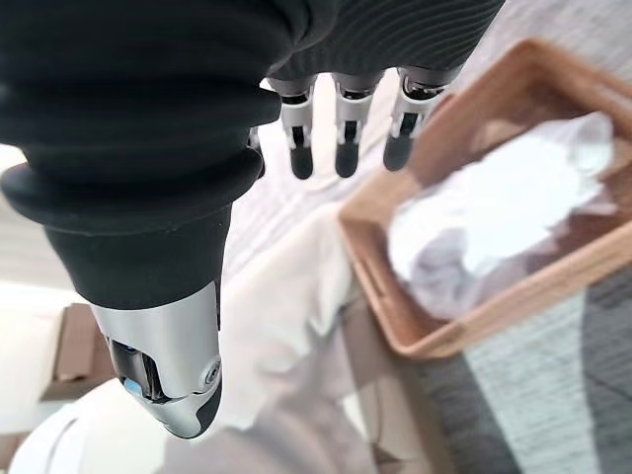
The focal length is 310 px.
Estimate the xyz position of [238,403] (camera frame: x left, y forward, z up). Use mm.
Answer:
(85, 420, -203)

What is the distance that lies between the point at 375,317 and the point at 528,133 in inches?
11.97

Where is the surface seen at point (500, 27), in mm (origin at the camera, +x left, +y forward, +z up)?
(-388, 607, 440)

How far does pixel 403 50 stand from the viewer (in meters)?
0.097

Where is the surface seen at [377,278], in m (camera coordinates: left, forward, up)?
(-0.114, 0.466, -0.040)

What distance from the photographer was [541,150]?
364mm

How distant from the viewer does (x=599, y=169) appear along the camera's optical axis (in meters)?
0.338

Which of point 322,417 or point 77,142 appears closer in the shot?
point 77,142

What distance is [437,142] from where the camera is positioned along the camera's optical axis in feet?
1.495

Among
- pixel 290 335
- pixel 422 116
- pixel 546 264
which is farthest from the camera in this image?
pixel 290 335

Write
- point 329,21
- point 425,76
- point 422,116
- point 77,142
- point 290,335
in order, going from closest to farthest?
point 77,142
point 329,21
point 425,76
point 422,116
point 290,335

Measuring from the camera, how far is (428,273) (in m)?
0.403

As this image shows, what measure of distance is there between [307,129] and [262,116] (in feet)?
0.330

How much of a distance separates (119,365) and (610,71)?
0.702 metres

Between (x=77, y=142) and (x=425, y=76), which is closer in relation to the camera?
(x=77, y=142)

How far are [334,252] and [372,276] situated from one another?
0.074m

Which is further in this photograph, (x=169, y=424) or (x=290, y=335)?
(x=290, y=335)

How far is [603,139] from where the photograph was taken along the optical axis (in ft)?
1.093

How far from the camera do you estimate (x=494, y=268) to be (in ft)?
1.207

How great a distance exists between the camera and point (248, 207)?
1.246m

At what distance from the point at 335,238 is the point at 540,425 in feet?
1.246

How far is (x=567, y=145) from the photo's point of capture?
0.348 meters

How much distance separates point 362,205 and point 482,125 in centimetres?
20.2
